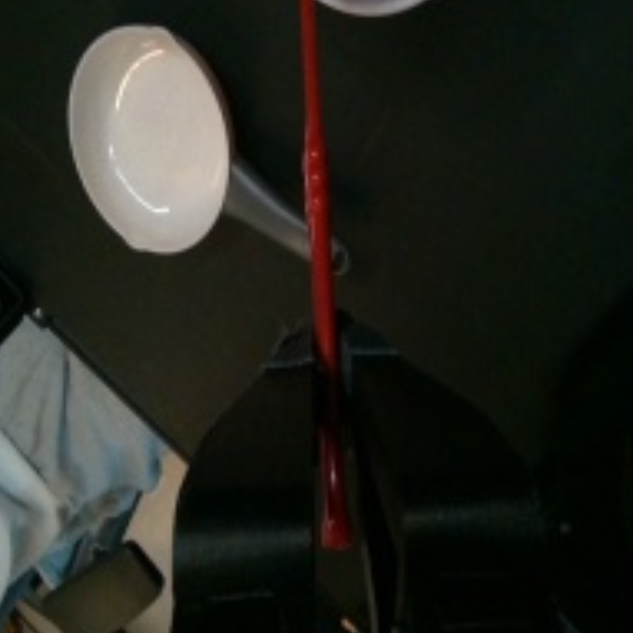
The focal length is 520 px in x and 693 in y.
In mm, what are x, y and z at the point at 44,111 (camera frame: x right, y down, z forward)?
(-208, -118, 386)

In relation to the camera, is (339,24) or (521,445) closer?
(339,24)

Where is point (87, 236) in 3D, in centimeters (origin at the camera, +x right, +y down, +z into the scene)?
(-18.8, -4.9, 42.0)

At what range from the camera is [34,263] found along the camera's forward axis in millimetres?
446

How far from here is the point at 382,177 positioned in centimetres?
33.9

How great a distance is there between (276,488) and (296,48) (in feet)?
0.940

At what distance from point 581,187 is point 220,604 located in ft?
0.997

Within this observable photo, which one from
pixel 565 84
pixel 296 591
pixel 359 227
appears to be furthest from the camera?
pixel 359 227

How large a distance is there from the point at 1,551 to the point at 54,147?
1.625ft

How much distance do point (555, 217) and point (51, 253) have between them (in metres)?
0.391

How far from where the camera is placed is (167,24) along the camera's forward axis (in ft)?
1.106

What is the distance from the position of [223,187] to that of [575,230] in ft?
0.733

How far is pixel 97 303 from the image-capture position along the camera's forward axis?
44.5 cm

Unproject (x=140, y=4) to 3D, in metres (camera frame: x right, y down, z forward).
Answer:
(-0.118, -0.156, 0.336)

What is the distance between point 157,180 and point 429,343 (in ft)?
0.704

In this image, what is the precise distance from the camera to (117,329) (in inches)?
17.73

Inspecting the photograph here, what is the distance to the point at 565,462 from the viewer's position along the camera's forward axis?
14.20 inches

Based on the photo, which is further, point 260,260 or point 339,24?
point 260,260

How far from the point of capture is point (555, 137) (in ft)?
0.990

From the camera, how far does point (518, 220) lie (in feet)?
1.065

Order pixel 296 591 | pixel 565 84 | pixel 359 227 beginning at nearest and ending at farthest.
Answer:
pixel 296 591, pixel 565 84, pixel 359 227

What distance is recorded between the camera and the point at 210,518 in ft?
0.235

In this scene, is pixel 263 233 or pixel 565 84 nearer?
pixel 565 84
